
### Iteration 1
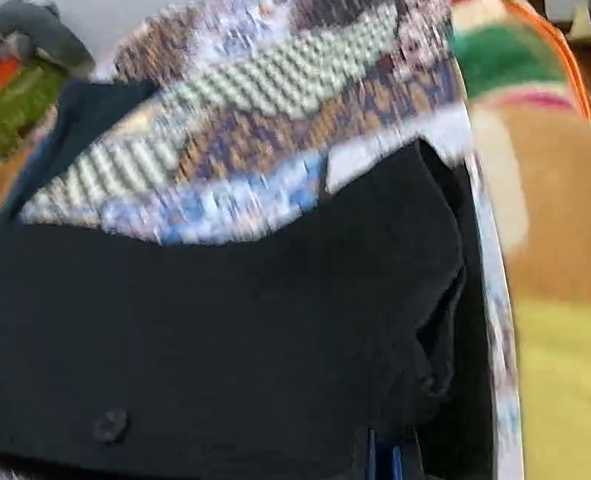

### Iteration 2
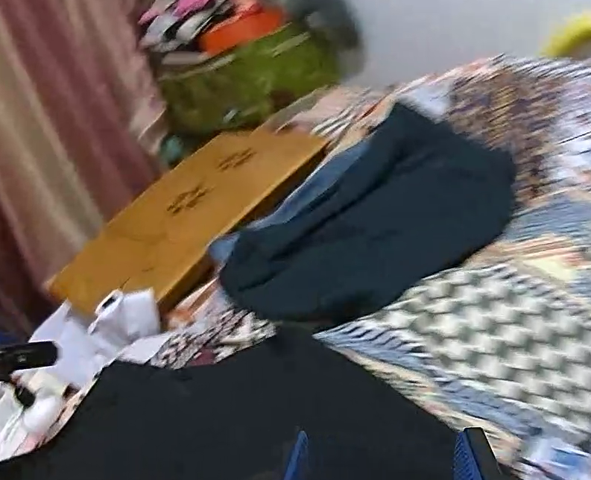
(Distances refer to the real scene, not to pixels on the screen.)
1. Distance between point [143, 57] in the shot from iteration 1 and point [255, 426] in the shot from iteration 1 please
82.2 cm
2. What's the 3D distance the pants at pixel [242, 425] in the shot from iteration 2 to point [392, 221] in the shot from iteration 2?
30.1 cm
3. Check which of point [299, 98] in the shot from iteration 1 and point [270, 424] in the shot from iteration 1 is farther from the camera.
point [299, 98] in the shot from iteration 1
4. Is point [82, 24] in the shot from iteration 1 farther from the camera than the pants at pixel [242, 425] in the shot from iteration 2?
yes
